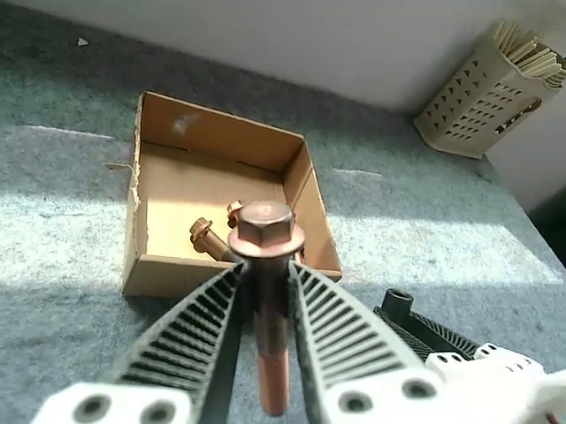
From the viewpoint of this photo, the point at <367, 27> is 492 mm away.
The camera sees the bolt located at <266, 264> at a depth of 113 mm.
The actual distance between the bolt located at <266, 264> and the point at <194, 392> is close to 41 mm.
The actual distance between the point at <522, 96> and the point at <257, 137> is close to 425 mm.
